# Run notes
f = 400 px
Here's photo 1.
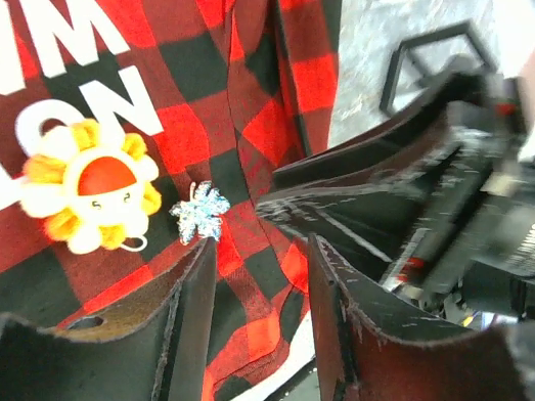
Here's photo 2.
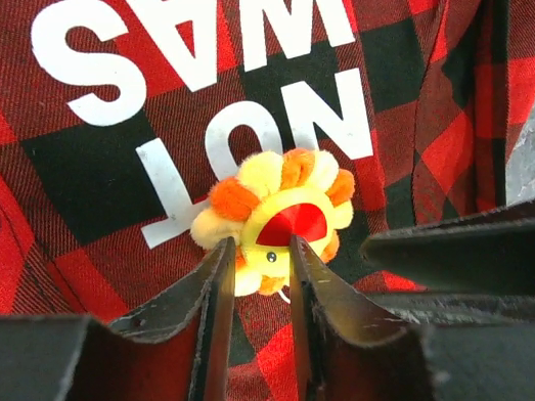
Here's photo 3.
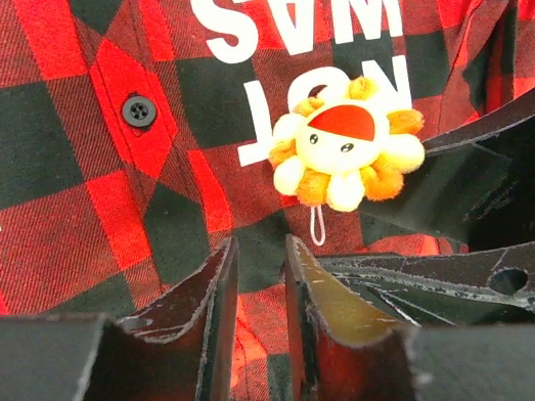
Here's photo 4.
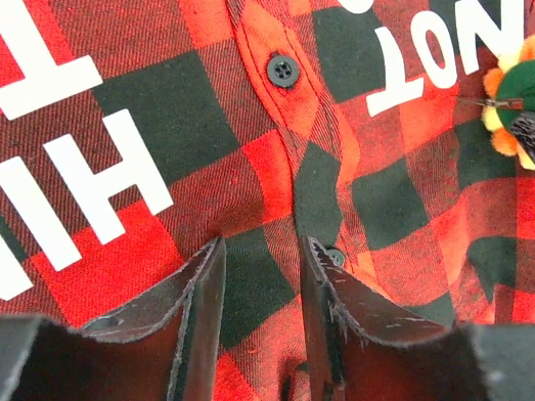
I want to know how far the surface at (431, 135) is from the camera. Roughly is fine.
0.21m

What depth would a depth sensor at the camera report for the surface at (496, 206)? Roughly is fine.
0.23m

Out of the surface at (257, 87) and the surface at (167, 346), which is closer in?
the surface at (167, 346)

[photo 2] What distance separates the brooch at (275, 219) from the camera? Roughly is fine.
0.14m

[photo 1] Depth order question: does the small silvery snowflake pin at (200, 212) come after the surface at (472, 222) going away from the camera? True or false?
true

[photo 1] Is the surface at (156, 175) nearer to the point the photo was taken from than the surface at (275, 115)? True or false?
true

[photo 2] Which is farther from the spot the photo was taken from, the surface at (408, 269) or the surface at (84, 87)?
the surface at (408, 269)

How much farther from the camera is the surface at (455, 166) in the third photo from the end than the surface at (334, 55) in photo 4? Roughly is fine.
0.06m

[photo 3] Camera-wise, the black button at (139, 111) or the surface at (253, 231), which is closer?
the black button at (139, 111)

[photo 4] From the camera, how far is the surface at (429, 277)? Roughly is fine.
0.21m

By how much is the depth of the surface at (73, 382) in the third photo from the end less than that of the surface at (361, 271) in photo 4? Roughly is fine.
0.15m

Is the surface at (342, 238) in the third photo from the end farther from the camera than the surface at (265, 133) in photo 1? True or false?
false

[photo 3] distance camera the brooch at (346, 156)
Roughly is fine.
0.16m

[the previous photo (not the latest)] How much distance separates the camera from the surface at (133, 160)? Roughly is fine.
0.15m

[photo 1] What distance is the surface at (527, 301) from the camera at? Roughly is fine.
0.39m

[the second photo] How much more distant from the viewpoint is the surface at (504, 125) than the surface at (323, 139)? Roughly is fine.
0.05m

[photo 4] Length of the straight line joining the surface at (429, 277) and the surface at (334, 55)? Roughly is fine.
0.12m

